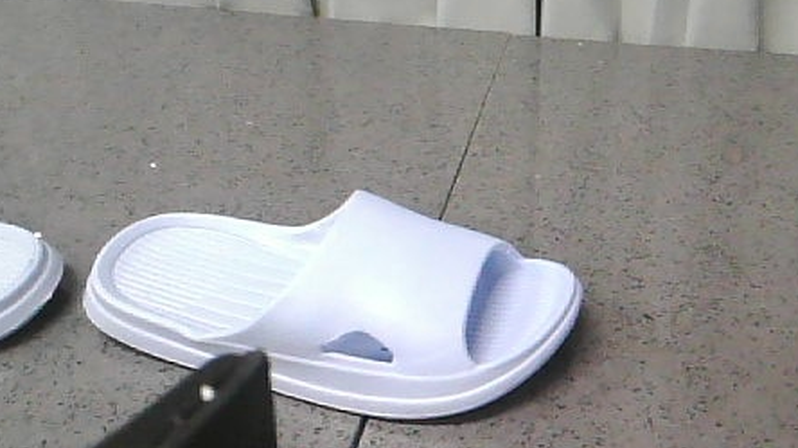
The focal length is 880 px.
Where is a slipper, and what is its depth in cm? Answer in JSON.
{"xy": [385, 310], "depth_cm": 39.6}
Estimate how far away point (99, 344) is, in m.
0.437
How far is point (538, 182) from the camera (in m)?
0.573
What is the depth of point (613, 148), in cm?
61.2
